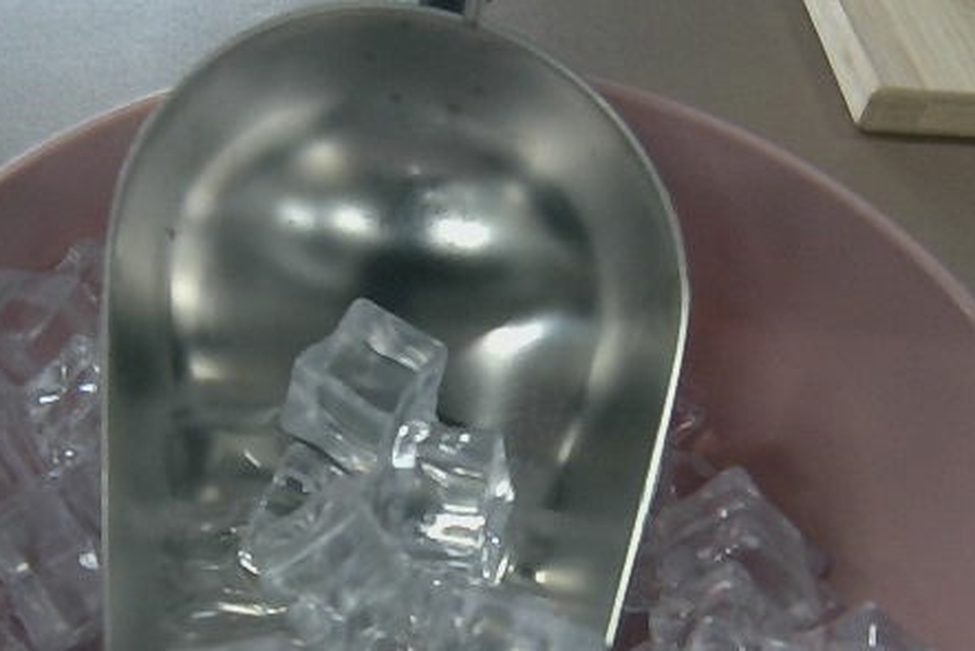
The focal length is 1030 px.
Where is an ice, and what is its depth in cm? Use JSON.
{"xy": [365, 380], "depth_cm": 18.2}
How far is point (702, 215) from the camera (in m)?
0.222
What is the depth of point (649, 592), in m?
0.192
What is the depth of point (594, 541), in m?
0.179
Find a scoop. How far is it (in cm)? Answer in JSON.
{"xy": [393, 155], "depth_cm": 18.8}
